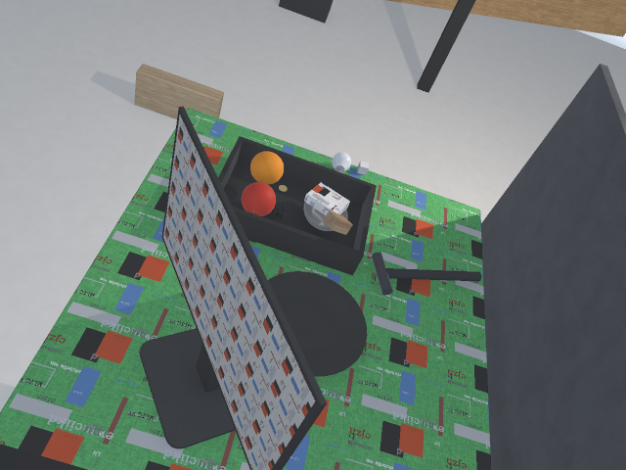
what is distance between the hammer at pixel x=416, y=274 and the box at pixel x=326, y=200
0.29 m
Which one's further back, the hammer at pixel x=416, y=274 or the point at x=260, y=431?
the hammer at pixel x=416, y=274
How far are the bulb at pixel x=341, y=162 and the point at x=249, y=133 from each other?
0.27 m
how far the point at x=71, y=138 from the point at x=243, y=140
1.57 m
